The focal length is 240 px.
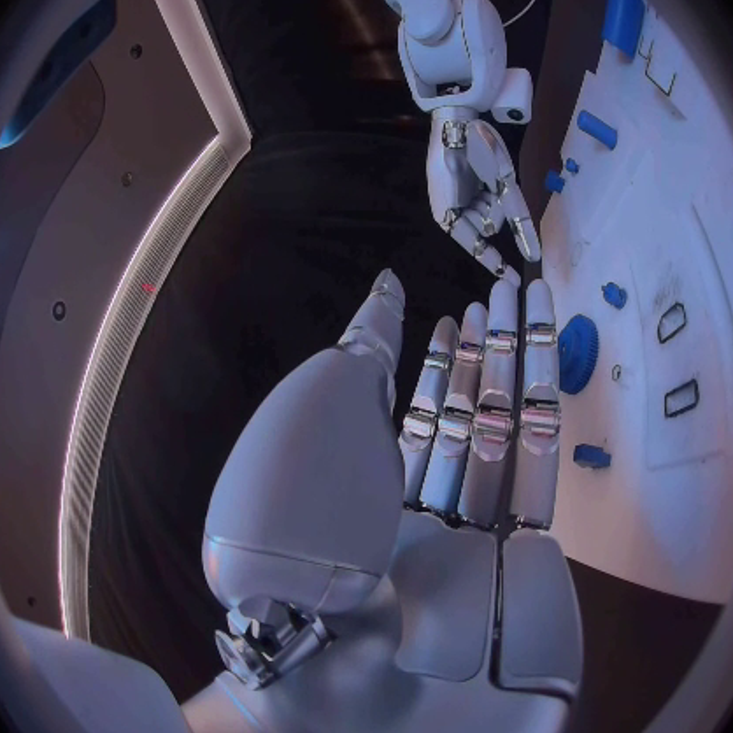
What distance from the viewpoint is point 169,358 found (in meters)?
0.808

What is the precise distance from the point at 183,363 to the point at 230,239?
48.9 centimetres

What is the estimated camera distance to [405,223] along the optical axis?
766mm

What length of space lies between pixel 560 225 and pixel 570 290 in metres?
0.106

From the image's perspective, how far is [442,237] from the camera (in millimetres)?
727

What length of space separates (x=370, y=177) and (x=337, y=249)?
0.321 metres

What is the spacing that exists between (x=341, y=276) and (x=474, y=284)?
16.60 inches

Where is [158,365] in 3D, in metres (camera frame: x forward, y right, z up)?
(0.810, -0.909, 0.005)

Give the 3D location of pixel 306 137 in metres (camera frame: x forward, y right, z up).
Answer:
(1.055, -0.337, 1.004)

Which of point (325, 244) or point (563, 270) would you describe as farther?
point (325, 244)

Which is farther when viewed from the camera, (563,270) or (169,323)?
(169,323)

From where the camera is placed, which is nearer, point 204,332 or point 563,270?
point 563,270

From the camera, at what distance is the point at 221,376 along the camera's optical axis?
73.9 cm

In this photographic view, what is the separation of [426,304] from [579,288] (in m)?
0.494

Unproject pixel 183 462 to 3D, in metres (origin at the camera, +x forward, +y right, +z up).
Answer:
(0.673, -0.651, -0.269)

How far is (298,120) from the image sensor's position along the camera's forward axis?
1.026m

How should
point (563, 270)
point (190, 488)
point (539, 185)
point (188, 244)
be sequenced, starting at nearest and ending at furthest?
point (563, 270), point (539, 185), point (190, 488), point (188, 244)

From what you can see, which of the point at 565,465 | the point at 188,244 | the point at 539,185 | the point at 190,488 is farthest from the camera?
the point at 188,244

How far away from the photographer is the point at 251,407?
688 mm

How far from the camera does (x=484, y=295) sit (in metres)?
0.651

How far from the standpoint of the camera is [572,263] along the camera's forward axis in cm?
21.2

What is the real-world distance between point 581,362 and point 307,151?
1310 millimetres

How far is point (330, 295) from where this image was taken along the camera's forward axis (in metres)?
0.744
